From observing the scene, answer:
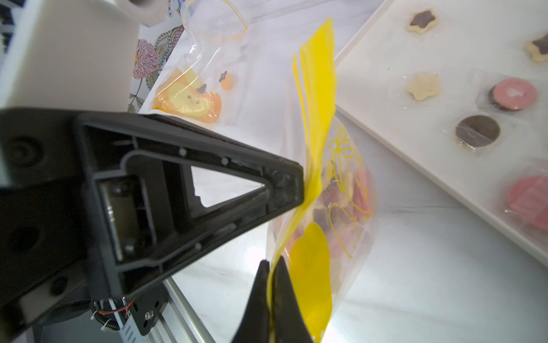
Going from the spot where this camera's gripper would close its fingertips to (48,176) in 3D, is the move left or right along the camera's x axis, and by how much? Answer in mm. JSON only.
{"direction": "left", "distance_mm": 64}

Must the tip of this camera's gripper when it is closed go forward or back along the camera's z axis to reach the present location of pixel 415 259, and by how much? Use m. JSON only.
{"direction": "forward", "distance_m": 0.100}

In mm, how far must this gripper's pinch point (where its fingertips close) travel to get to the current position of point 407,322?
189

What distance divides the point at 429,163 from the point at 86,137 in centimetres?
27.3

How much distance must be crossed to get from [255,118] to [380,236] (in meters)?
0.235

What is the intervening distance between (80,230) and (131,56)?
0.074m

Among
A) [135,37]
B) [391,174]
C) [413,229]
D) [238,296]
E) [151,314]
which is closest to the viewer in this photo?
[135,37]

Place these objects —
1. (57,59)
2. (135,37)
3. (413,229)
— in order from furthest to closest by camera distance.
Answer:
1. (413,229)
2. (135,37)
3. (57,59)

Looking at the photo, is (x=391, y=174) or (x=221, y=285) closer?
(x=391, y=174)

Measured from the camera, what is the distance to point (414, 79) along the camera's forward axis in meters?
0.231

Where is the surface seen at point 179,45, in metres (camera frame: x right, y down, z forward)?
(-0.215, -0.273, 0.470)

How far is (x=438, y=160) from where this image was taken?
202 mm

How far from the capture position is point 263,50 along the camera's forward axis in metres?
0.351

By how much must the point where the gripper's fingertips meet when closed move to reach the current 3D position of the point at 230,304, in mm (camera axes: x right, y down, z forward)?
(-53, 131, 172)

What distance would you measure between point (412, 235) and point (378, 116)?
0.131m

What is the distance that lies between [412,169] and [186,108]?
351 millimetres

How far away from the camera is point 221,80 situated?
0.376 meters

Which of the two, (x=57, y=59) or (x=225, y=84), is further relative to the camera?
(x=225, y=84)

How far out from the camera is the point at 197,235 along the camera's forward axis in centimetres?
8.3

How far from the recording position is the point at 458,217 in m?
0.189

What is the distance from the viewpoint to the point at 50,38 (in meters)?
0.065

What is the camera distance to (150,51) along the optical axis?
1.613 feet

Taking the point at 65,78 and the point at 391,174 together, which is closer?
the point at 65,78

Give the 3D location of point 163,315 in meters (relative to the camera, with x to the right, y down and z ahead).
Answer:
(-0.166, 0.225, 0.307)

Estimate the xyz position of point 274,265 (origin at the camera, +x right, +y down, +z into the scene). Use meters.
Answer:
(0.003, 0.042, 0.085)

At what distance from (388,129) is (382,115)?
19 millimetres

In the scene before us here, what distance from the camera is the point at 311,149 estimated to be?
86 mm
